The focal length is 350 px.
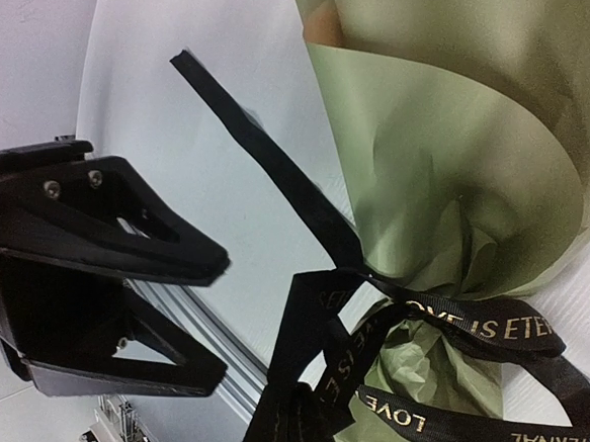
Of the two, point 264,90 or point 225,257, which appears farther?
point 264,90

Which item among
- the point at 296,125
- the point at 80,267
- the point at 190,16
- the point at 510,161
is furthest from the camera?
the point at 190,16

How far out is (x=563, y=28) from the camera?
0.292ft

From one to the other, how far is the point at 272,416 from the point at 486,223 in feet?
0.402

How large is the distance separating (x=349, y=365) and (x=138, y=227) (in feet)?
0.322

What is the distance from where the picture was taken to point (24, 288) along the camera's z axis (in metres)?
0.100

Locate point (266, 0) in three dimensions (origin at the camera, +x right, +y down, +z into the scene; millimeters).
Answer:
(-22, -180, 245)

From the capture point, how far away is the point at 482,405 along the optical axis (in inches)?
5.31

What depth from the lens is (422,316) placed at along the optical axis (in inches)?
6.01

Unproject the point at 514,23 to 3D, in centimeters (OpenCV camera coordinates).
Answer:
(8.6, -7.6, 10.2)

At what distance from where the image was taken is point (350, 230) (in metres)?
0.248

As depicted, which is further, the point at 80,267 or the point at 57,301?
the point at 57,301

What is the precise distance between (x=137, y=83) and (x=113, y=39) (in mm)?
105

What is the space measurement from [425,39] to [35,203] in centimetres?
14.5

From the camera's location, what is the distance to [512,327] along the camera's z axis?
4.77 inches

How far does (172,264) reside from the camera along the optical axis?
9.0cm

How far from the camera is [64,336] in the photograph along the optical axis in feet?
0.378

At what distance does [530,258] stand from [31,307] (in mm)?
193

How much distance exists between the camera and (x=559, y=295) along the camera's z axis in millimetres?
168

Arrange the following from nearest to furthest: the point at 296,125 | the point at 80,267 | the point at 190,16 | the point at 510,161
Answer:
the point at 80,267 < the point at 510,161 < the point at 296,125 < the point at 190,16

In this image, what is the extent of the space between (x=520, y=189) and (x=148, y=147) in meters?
0.386

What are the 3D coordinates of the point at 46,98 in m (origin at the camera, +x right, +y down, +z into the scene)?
(-0.428, -0.213, 0.471)

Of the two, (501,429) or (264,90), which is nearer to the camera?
(501,429)
